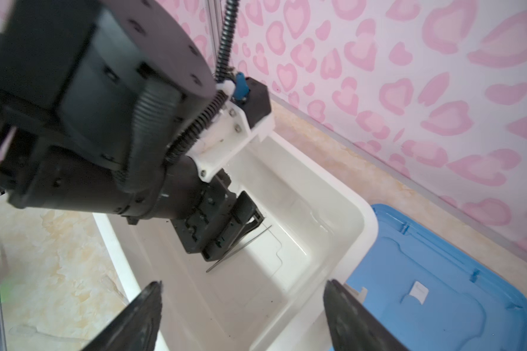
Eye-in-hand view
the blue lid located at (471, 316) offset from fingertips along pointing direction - 4.3 inches
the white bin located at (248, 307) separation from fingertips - 10.3 inches
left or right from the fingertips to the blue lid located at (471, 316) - Right
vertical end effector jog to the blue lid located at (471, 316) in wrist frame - Down 8.4 inches
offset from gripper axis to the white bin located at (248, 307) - Right 0.5 inches; down 8.8 inches
